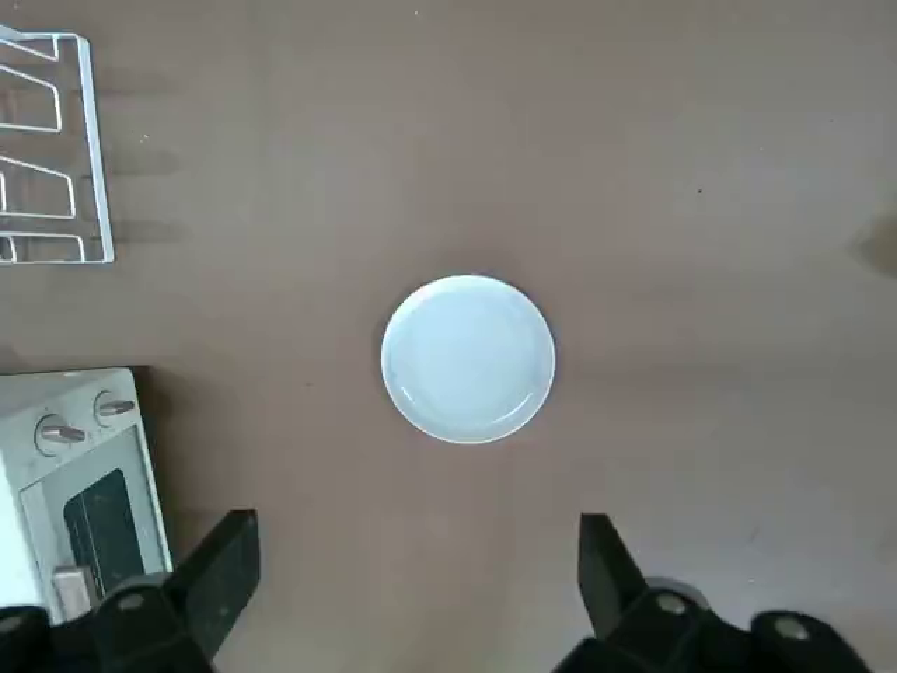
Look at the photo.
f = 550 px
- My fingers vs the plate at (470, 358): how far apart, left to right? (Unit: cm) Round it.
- Right 2 cm.
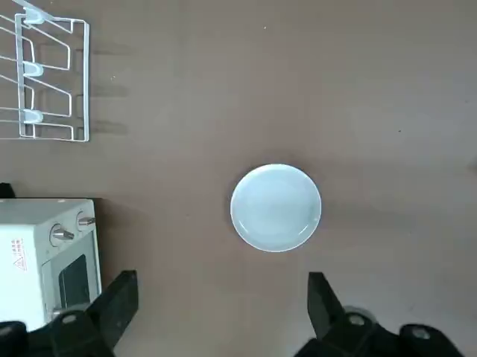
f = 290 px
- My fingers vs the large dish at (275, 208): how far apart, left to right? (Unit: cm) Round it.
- Right 7 cm.
